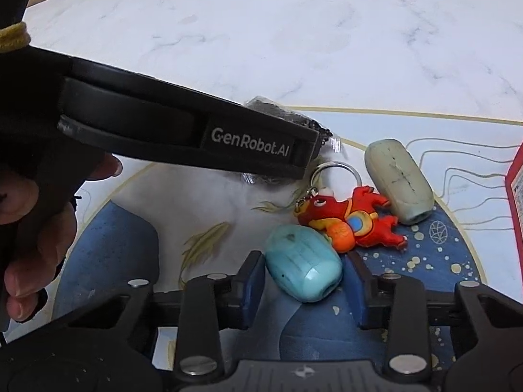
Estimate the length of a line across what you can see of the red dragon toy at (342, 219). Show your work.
Physical span ≈ 4.5 cm
Edge pixels: (299, 223), (394, 216)
Span in the image = √((394 − 299)² + (223 − 216)²) = 95 px
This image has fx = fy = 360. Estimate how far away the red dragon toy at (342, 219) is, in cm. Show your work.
Depth = focal length × physical span ÷ span in the image = 360 × 4.5 ÷ 95 = 17.1 cm
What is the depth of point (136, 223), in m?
0.186
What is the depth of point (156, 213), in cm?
18.8
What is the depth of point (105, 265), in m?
0.172
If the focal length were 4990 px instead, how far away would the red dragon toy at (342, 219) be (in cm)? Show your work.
Depth = focal length × physical span ÷ span in the image = 4990 × 4.5 ÷ 95 = 236.4 cm
